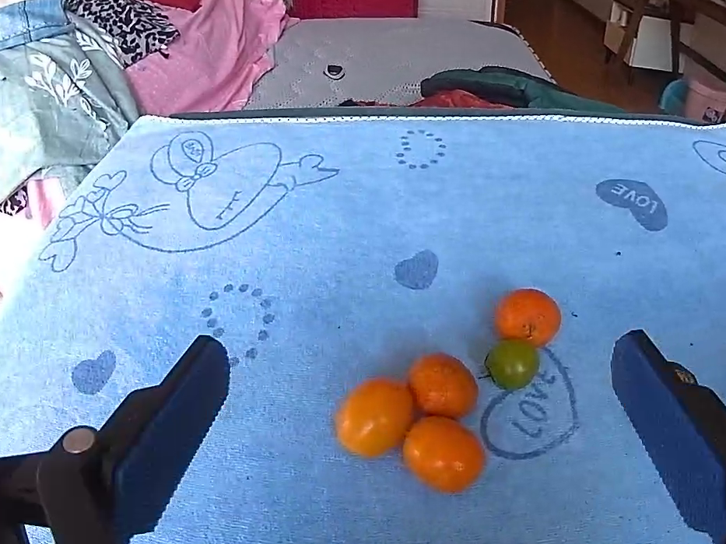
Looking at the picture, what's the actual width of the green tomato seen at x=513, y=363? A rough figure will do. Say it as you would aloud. three centimetres
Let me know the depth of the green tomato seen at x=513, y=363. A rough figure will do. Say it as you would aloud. twenty-five centimetres
